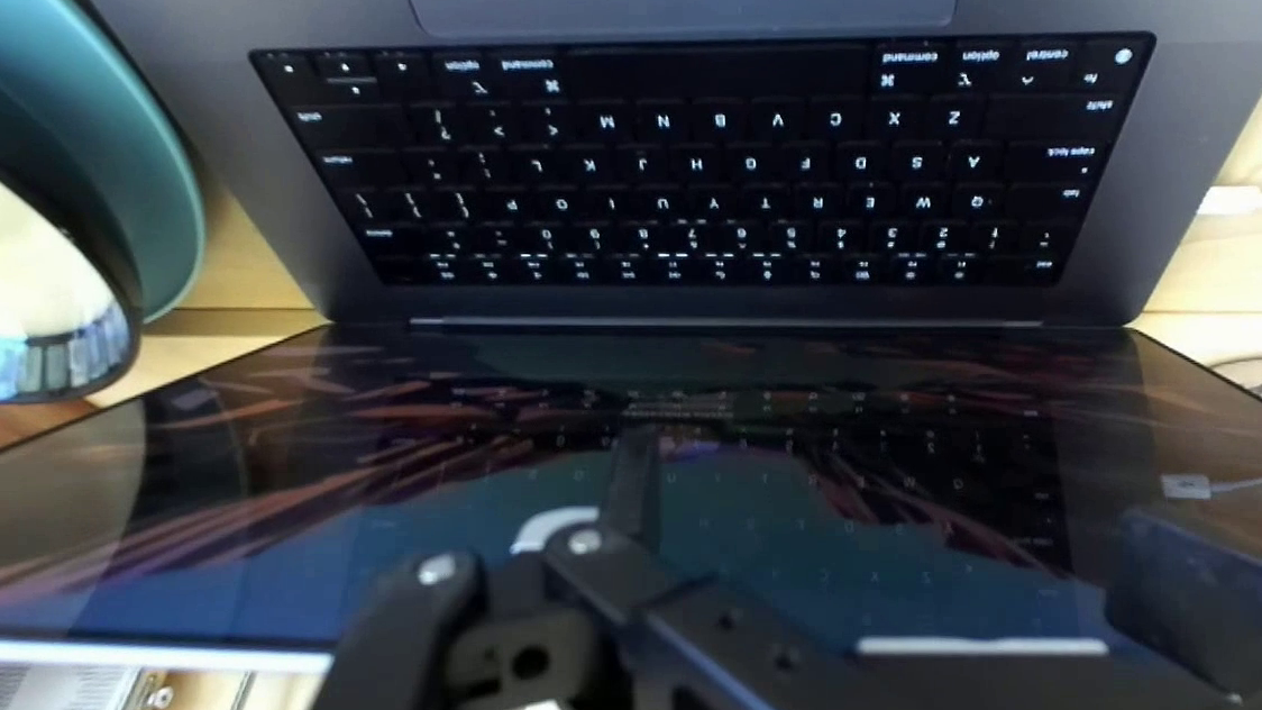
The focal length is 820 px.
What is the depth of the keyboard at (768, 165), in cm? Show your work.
Actual size ≈ 27.6 cm
Endpoints: (319, 174), (1105, 159)
Size in the image = √((1105 - 319)² + (174 - 159)²) = 786 px
Distance from the camera = focal length × actual size / size in the image = 820 × 27.6 / 786 = 28.8 cm
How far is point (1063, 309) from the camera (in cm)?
33.9
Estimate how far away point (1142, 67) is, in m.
0.248
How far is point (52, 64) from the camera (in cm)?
26.8
